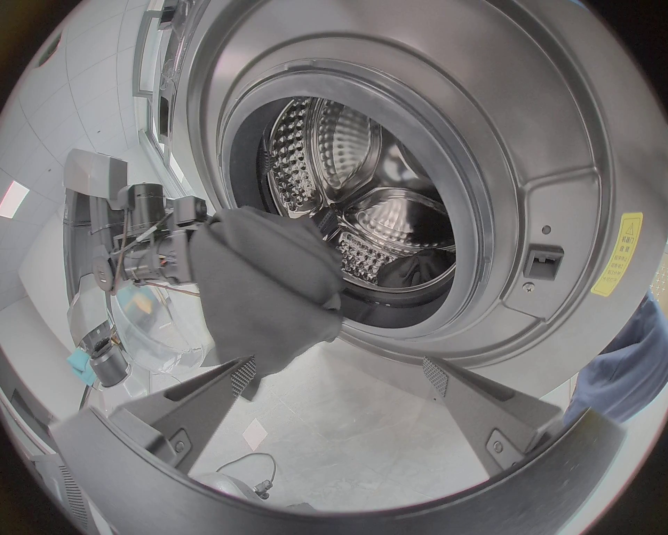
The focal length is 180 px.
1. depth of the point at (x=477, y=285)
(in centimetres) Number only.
10.4
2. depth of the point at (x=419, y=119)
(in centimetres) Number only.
6.4
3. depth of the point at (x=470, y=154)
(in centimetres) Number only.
6.3
